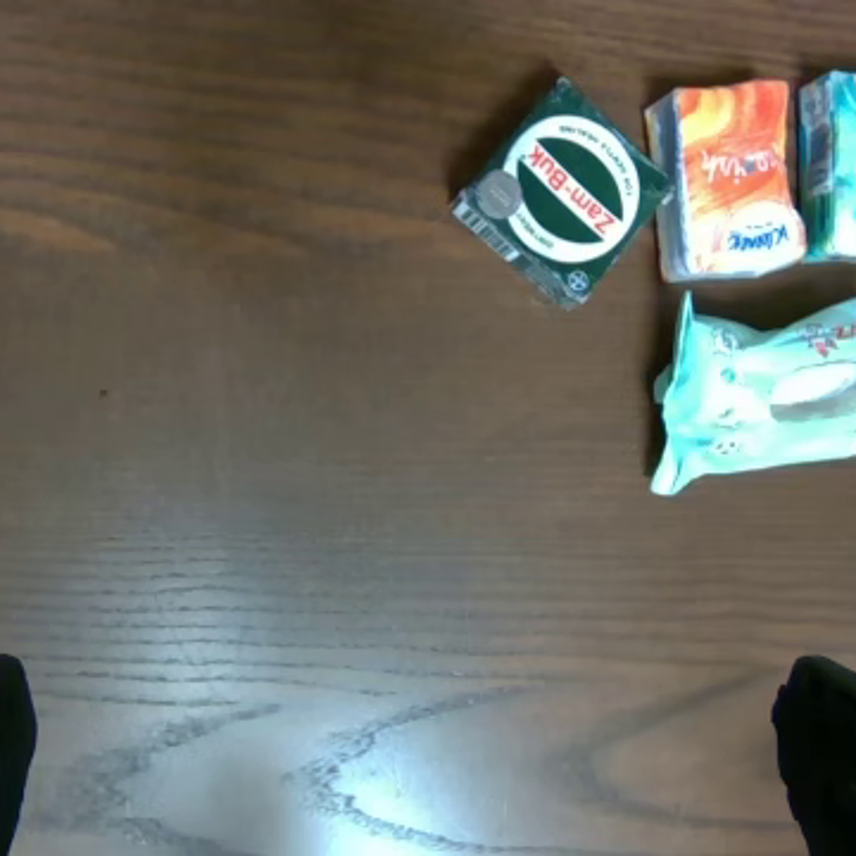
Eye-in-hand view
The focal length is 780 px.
The pale green wipes pack at [785, 395] sits 10.3 inches from the gripper's fingertips.
In the gripper's camera frame, the direction toward the green ointment box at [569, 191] is up.
Measured along the approach axis, the fingertips are short of the orange pack at [716, 129] by 9.8 inches.
Relative to my fingers, the orange pack at [716, 129] is on my right.
Measured in the wrist cam image, the orange pack at [716, 129]'s vertical distance from the end effector's aim line is 1.8 inches up.
